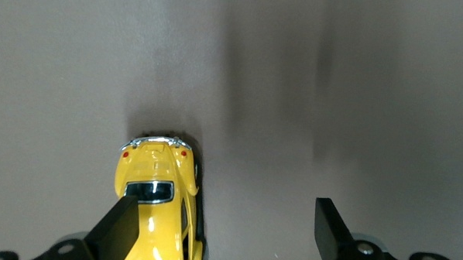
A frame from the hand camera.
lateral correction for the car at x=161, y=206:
3.4 cm left.
